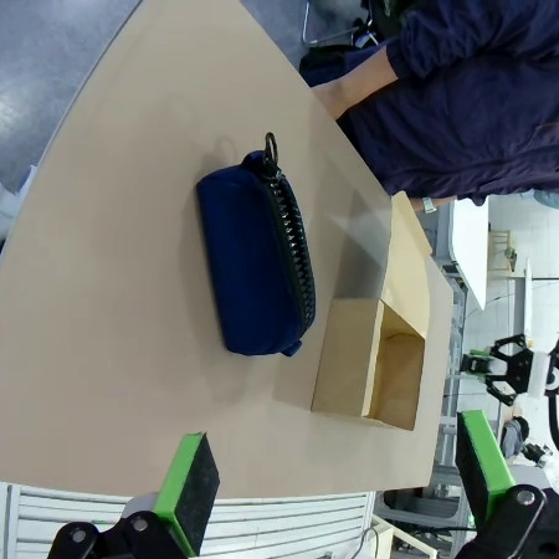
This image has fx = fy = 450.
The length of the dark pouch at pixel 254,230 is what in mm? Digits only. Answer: 202
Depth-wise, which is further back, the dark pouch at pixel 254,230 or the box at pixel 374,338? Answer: box
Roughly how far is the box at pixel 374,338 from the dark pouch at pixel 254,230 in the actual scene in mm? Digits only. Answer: 283
